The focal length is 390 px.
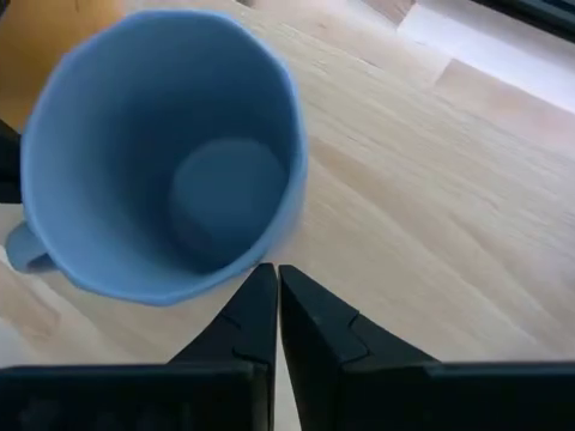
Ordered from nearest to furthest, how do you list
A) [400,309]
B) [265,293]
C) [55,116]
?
1. [265,293]
2. [55,116]
3. [400,309]

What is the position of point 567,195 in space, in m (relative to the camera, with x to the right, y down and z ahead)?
(0.125, -0.009, 0.188)

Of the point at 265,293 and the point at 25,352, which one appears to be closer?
the point at 265,293

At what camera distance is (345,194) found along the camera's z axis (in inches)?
7.84

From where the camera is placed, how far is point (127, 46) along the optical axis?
0.400ft

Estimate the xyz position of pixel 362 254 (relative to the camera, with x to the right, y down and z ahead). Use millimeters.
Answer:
(36, 19, 194)

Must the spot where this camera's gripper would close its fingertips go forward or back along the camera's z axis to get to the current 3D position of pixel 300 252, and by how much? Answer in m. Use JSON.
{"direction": "forward", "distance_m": 0.088}

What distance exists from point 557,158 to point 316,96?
115mm

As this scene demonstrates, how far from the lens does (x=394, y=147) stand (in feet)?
0.65

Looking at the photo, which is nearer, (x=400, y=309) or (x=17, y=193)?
(x=17, y=193)

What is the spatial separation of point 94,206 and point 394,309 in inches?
5.50

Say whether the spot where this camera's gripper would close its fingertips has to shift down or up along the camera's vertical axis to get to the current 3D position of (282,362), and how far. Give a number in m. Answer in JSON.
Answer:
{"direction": "down", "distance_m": 0.054}

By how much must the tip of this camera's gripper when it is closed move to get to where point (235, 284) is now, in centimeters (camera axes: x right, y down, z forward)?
(-2.6, 1.7, 8.9)

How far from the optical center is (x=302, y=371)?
0.08m

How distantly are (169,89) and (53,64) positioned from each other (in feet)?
0.21

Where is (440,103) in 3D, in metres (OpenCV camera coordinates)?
(0.074, -0.055, 0.200)

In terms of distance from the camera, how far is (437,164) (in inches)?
7.71

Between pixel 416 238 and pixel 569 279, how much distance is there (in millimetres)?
65

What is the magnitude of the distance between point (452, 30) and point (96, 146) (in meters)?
0.33

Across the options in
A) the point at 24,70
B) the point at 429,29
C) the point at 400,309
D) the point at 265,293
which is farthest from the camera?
the point at 429,29

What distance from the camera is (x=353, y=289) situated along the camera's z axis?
193 millimetres

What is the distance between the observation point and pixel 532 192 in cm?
19.0

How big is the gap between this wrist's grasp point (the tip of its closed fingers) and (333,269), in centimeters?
8.9

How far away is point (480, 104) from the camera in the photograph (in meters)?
0.34

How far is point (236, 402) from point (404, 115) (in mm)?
189

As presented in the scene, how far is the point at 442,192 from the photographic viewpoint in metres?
0.19

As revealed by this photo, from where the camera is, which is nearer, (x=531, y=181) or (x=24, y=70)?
(x=24, y=70)
